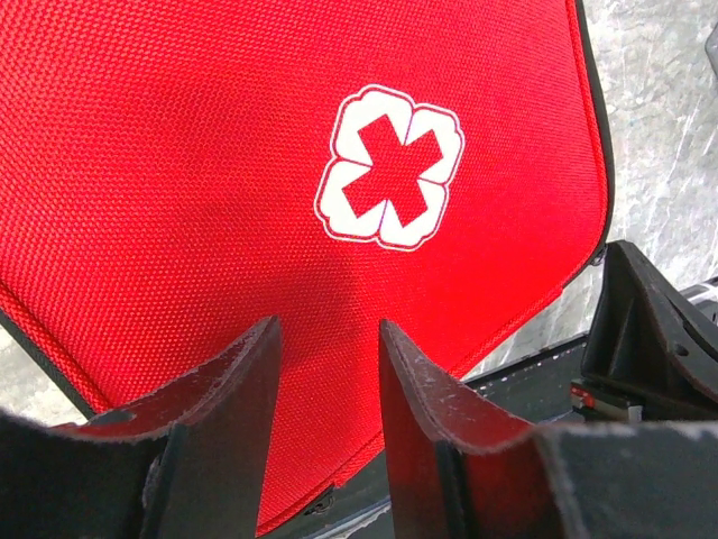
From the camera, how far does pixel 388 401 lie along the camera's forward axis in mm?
110

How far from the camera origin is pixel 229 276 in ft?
0.51

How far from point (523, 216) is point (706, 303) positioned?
0.44 m

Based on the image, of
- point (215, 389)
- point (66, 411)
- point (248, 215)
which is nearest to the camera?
point (215, 389)

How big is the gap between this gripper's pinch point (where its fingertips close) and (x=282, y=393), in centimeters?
3.9

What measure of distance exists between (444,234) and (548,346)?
27.1cm

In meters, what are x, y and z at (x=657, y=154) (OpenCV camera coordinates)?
(0.265, -0.102, 0.432)

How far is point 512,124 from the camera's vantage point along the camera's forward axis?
0.20m

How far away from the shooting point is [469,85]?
184mm

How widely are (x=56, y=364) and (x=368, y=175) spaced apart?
0.11 meters

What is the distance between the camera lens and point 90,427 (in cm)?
6.6

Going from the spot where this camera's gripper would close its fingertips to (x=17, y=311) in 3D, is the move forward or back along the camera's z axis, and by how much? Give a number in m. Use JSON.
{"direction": "back", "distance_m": 0.020}

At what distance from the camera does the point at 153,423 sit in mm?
69

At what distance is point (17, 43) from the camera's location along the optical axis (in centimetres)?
11.5

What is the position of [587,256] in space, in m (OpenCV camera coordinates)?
(0.120, -0.007, 0.255)

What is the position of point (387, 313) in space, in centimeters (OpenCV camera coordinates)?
(1.1, 1.7, 18.5)

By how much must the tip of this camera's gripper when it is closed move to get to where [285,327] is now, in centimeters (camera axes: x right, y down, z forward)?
(-1.6, 0.1, 1.7)

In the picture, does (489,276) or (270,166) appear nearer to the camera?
(270,166)

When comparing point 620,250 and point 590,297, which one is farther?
point 590,297

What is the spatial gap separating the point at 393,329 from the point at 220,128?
0.08 m

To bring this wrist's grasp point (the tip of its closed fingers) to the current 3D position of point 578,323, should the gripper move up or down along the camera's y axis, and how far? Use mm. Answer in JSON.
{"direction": "down", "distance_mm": 30}

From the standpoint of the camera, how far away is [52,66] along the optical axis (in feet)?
0.39

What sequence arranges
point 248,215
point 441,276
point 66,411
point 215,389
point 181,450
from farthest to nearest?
point 66,411 > point 441,276 > point 248,215 > point 215,389 > point 181,450

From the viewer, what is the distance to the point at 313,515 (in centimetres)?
32.5

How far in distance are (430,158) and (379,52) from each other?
41 mm

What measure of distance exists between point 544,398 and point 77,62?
0.42 m

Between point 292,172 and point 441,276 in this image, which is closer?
point 292,172
